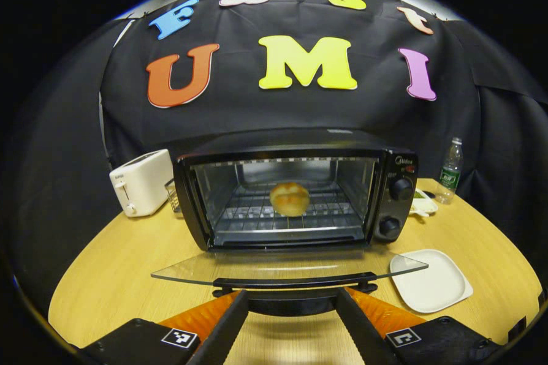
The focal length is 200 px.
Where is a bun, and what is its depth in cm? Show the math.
Position in the image: (289, 199)
Edges: (270, 199), (309, 199)
Size in the image = 309 - 270 = 39 px
True size ≈ 6.6 cm
Depth = focal length · true size / size in the image = 200 · 6.6 / 39 = 33.8 cm
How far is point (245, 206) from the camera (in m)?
0.387
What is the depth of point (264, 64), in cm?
51.7
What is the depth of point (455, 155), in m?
0.417
